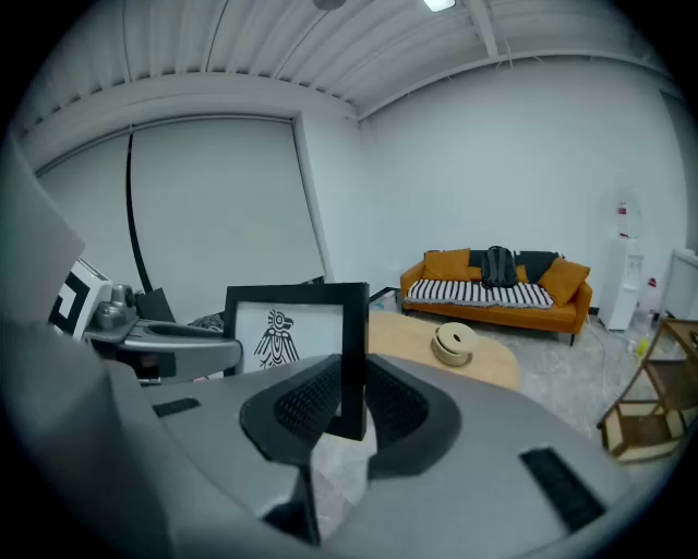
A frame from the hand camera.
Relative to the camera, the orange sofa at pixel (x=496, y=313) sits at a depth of one thousand fifty millimetres.
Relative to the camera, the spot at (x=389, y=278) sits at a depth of two thousand five hundred thirteen millimetres.
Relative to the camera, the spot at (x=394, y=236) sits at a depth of two thousand two hundred seventy-eight millimetres.
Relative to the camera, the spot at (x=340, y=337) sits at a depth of one hundred thirteen millimetres.
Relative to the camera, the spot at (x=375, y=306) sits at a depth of two thousand two hundred fifty-two millimetres.
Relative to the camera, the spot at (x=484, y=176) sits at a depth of one thousand two hundred fifty-six millimetres.
